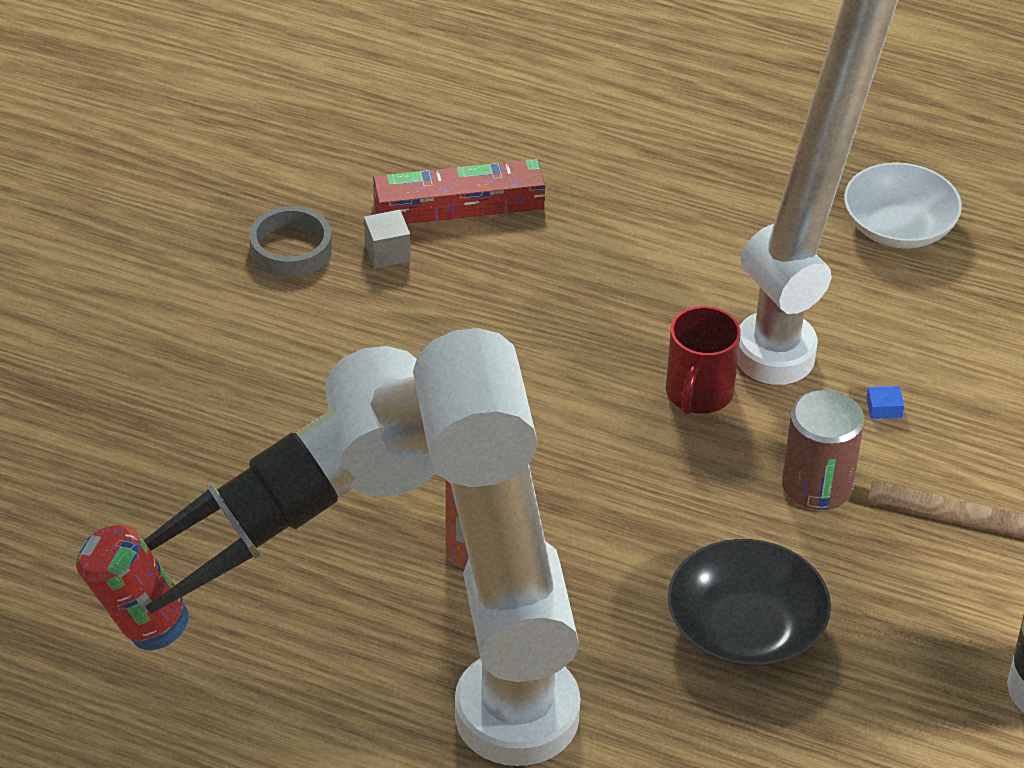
(1) Is point [958, 565] more remote from the camera than the jar @ [131, 586]? (Y/N)
Solution: Y
(2) Please report the distance between the lens and point [861, 85]. Give it in feet. Leave out the unit.
Solution: 8.7
(3) how far is the can @ [822, 450] from the jar @ [131, 586] in real life
Give it in feet. Leave out the unit.
Solution: 2.5
(4) From the camera's point of view, is the can @ [822, 450] more than 4 ft away? (Y/N)
Solution: Y
(5) From the viewpoint of this shot, is the box @ [461, 191] under 20 ft away? (Y/N)
Solution: Y
(6) Tell me the distance between point [571, 487] and the box @ [461, 191]. Give it in feet. Leave out the unit.
Solution: 1.4
